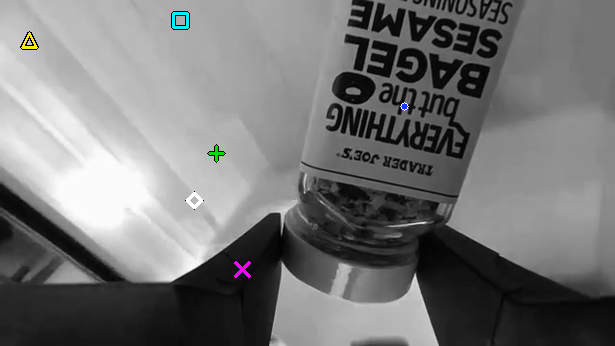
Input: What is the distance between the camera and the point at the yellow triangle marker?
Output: roughly 0.227 metres
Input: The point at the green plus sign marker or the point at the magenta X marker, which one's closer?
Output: the point at the magenta X marker
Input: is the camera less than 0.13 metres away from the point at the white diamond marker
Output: no
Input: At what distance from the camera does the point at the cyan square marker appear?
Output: roughly 0.194 metres
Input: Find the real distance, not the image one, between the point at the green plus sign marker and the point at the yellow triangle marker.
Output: roughly 0.156 metres
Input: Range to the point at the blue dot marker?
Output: roughly 0.078 metres
